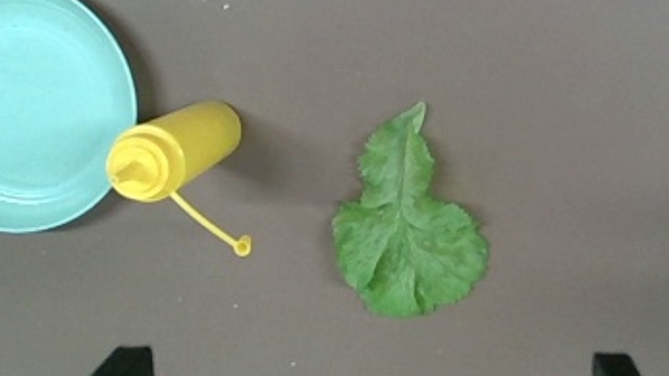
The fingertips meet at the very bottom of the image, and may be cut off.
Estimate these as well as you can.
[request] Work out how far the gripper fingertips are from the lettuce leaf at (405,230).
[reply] About 42.4 cm.
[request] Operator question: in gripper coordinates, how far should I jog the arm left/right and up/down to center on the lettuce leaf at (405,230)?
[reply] 0.3 cm to the left / 9.3 cm down.
